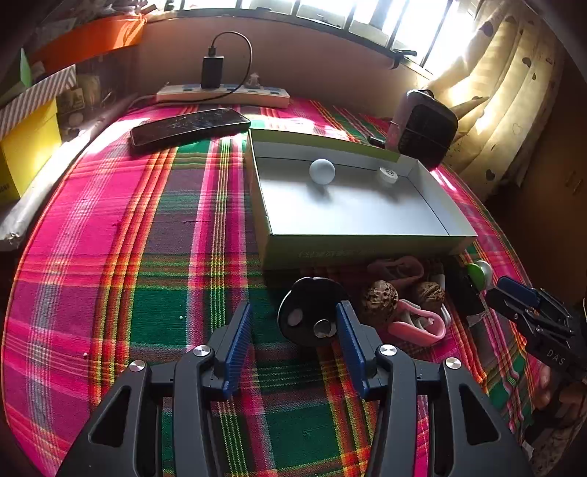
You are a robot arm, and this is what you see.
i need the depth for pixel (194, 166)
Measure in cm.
That's 20.2 centimetres.
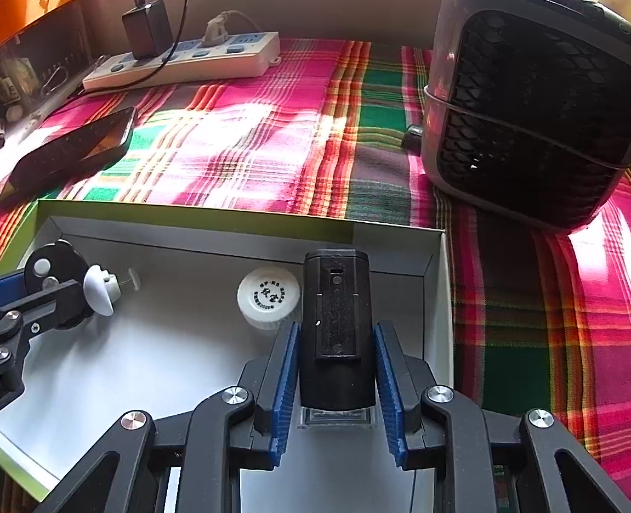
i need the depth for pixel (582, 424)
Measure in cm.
That's 10.7 centimetres.
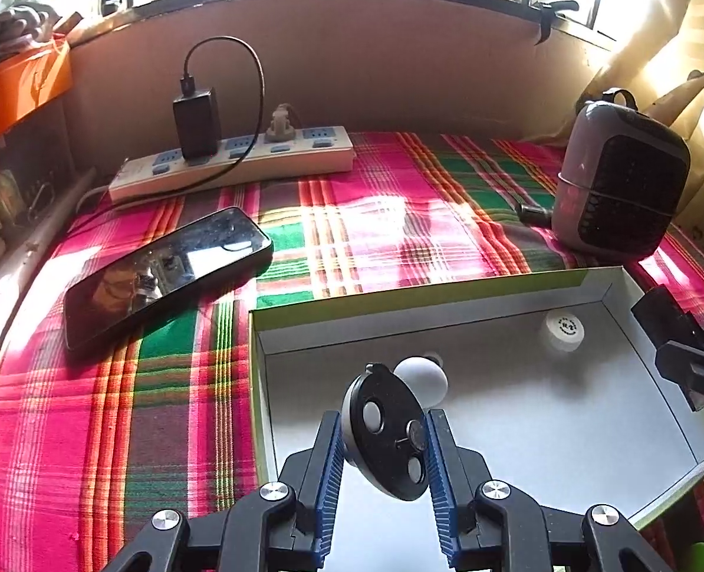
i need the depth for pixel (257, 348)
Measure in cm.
That's 16.7 centimetres.
